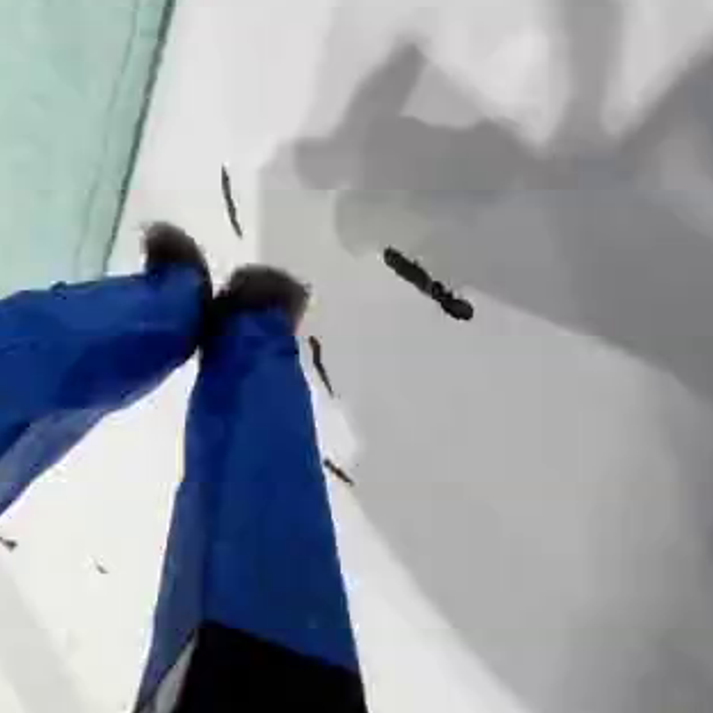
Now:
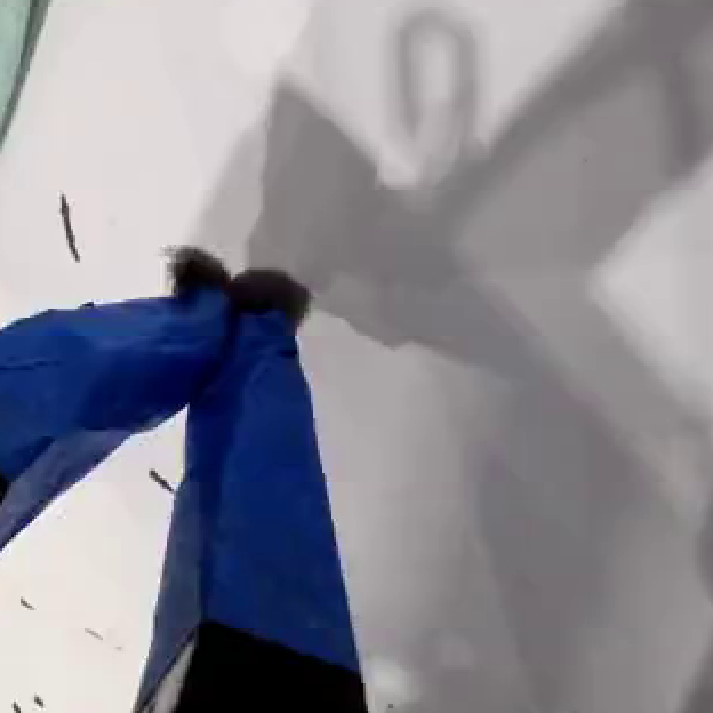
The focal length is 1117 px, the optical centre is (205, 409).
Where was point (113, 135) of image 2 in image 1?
[241, 108]
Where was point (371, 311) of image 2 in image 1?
[536, 285]
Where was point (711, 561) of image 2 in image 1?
out of view
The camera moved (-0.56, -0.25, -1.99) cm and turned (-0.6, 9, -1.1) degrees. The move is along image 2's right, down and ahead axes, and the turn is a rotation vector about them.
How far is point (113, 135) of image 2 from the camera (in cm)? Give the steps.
Same point in image 1: (241, 108)
Lens distortion: small
Corrected for the turn = (241, 108) rotated by (0.6, -9, 1.1) degrees = (71, 92)
Parallax in y = 92 − 135 = -43 px
Pixels from centre = 92 − 409 = -317 px
Depth = (focal length × move down − pixels from centre × move ahead) / parallax = (1117 × (-0.25) − (-317) × (-1.99)) / (-43) = (-279.25 − 630.83) / (-43) = -910.08 / (-43) = 21.2 cm
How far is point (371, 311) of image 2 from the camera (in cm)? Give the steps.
Same point in image 1: (536, 285)
Lens distortion: small
Corrected for the turn = (536, 285) rotated by (0.6, -9, 1.1) degrees = (355, 282)
Parallax in y = 282 − 311 = -29 px
Pixels from centre = 282 − 409 = -127 px
Depth = (focal length × move down − pixels from centre × move ahead) / parallax = (1117 × (-0.25) − (-127) × (-1.99)) / (-29) = (-279.25 − 252.73) / (-29) = -531.98 / (-29) = 18.3 cm
